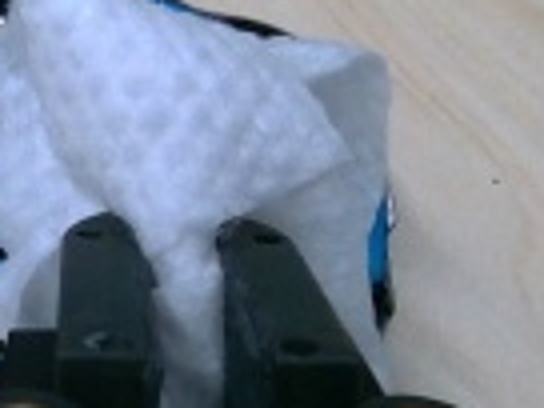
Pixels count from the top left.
farther from camera: the surface at 278,206 than the surface at 482,78?
no
Can you tell how far the surface at 430,22 is from the camera?
The camera sees the surface at 430,22 at a depth of 0.175 m.
Is the surface at 542,130 less than 0.09 m away from where the picture was taken?
no
